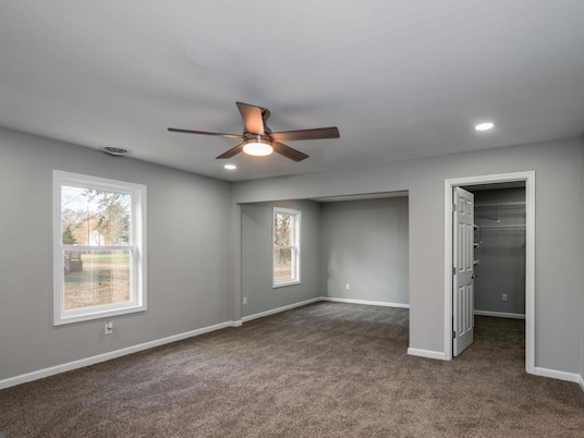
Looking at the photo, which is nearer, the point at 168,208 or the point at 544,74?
the point at 544,74

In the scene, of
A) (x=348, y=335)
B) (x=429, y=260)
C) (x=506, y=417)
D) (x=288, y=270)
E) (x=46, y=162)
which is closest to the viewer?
(x=506, y=417)

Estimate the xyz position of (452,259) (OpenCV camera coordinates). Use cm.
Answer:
(185, 47, 451)

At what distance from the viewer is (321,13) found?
1.78 metres

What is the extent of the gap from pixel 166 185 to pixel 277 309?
336 centimetres

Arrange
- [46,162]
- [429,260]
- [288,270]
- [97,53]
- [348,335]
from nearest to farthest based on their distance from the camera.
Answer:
1. [97,53]
2. [46,162]
3. [429,260]
4. [348,335]
5. [288,270]

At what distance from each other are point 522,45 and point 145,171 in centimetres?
415

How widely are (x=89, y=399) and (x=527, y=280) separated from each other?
4.31 m

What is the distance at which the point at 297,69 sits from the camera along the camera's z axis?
230 cm

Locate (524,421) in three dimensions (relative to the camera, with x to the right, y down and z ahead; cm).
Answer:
(175, 152, 295)

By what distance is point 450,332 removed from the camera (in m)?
4.45

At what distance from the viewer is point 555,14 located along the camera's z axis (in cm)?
181

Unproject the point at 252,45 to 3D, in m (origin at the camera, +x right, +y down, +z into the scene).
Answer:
(-0.21, -0.91, 2.03)

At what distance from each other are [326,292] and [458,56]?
7038 millimetres

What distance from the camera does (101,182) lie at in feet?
14.2

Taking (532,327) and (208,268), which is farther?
(208,268)

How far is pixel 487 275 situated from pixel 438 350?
315 centimetres

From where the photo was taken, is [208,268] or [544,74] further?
[208,268]

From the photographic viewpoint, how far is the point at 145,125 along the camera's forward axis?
3369 millimetres

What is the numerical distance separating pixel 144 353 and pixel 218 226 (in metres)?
2.18

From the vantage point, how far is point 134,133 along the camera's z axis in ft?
11.8

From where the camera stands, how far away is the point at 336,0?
1685 mm

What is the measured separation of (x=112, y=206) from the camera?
458 centimetres
